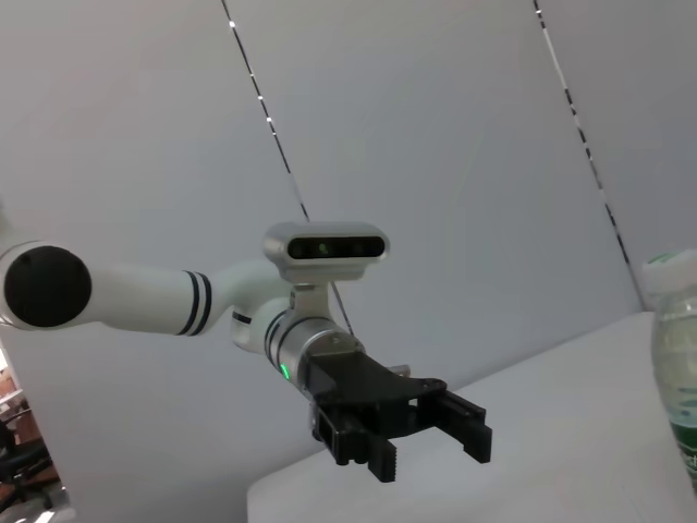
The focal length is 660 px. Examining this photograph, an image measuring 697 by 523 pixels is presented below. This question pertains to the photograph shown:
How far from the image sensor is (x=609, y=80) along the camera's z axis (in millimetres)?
850

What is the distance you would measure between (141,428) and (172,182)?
0.32 m

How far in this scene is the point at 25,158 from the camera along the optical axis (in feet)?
2.71

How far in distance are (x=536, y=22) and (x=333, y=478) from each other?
26.47 inches

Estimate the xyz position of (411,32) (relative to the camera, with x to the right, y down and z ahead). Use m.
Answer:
(0.076, -0.316, 0.909)

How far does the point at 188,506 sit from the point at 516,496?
470mm

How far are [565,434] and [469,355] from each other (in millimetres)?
278

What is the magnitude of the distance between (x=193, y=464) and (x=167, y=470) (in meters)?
0.03

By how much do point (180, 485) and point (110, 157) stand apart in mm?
430

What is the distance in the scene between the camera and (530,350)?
0.94m

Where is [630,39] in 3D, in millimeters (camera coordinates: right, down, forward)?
(323, -263, 785)

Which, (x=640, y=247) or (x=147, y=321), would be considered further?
(x=640, y=247)

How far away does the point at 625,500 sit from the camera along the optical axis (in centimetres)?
50.0

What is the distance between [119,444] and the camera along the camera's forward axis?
847 mm

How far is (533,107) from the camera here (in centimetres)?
93.7

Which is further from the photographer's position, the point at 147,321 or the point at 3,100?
the point at 3,100

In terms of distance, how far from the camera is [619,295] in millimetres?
958

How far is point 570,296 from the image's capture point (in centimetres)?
94.8

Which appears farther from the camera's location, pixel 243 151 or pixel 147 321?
pixel 243 151

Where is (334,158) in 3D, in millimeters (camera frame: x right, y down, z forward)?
(-28, -142, 894)

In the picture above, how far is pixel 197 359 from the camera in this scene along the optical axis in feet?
2.84
